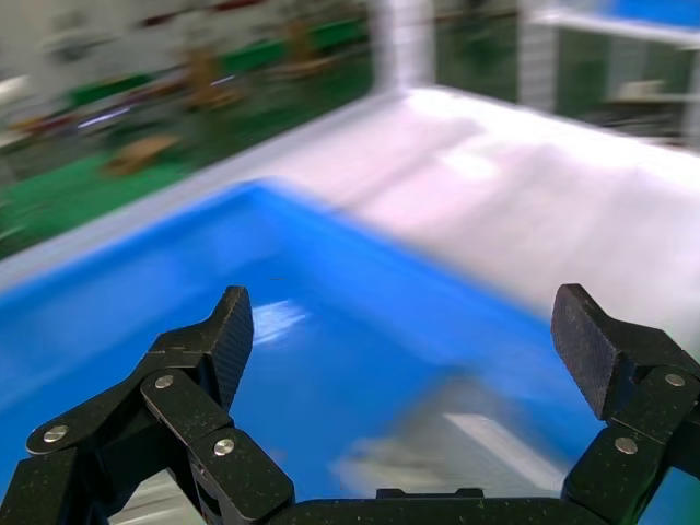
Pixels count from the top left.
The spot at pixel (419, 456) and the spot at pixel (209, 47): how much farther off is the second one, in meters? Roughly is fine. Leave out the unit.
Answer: 2.92
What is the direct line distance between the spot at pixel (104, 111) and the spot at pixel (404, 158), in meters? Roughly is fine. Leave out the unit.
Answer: 3.03
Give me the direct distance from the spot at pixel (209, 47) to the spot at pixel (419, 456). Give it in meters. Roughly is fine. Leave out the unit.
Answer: 3.48
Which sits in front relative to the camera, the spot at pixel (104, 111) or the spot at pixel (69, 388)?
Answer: spot at pixel (69, 388)
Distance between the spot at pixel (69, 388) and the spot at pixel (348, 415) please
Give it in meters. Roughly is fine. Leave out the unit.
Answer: 0.25
